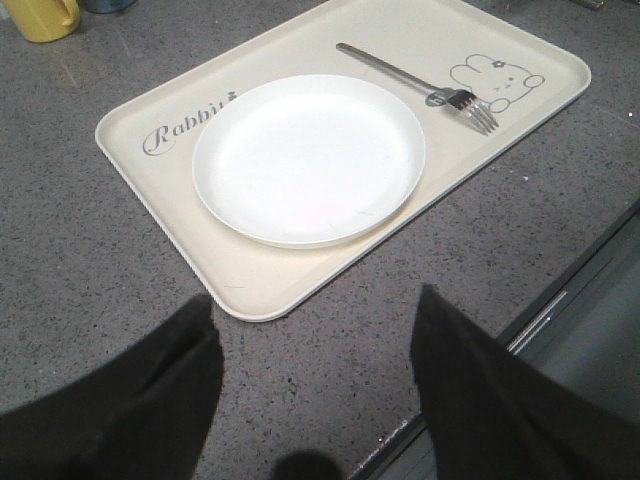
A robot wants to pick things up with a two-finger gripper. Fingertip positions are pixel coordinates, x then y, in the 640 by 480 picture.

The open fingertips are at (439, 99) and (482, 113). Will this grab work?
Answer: Yes

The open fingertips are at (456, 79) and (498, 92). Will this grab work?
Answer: No

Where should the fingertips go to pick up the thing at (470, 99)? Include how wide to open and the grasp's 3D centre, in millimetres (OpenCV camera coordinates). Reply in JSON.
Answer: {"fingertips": [[437, 98], [484, 115]], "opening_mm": 43, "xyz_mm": [120, -95, 422]}

